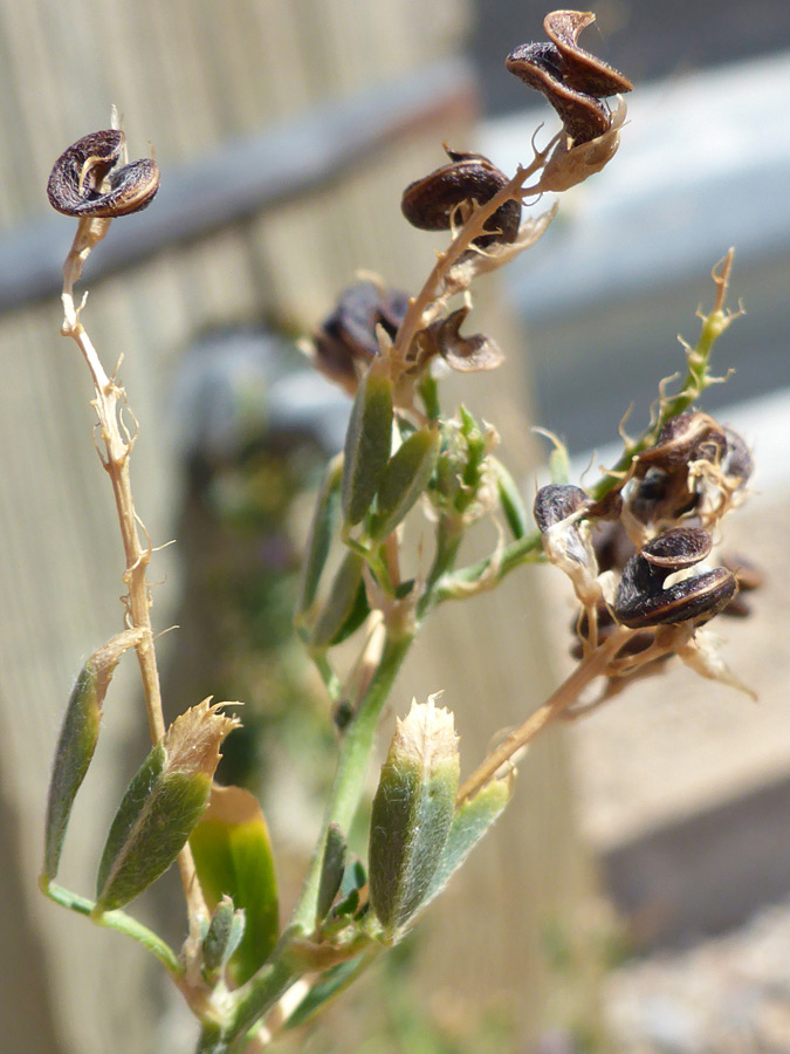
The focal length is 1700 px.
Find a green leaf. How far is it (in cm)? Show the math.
Position in the image: (79, 741)
Endpoints: (43, 877), (118, 634)
Apparent size = √((118 - 43)² + (877 - 634)²) = 254 px
Physical size ≈ 1.2 cm
Distance = focal length × physical size / apparent size = 1700 × 1.2 / 254 = 8.0 cm
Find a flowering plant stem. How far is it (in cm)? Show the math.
Position in the image: (125, 522)
Endpoints: (79, 224), (196, 944)
Apparent size = √((196 - 79)² + (944 - 224)²) = 729 px
Physical size ≈ 3.4 cm
Distance = focal length × physical size / apparent size = 1700 × 3.4 / 729 = 7.9 cm
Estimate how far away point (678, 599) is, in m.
0.08
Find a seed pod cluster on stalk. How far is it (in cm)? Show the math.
Position in the image: (651, 548)
Endpoints: (606, 693), (698, 412)
Apparent size = √((698 - 606)² + (693 - 412)²) = 296 px
Physical size ≈ 1.5 cm
Distance = focal length × physical size / apparent size = 1700 × 1.5 / 296 = 8.6 cm
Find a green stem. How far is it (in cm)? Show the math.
Position in the image: (335, 813)
Endpoints: (222, 1052), (409, 634)
Apparent size = √((409 - 222)² + (1052 - 634)²) = 458 px
Physical size ≈ 2.4 cm
Distance = focal length × physical size / apparent size = 1700 × 2.4 / 458 = 8.9 cm
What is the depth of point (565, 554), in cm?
8.1
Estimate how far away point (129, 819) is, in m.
0.08
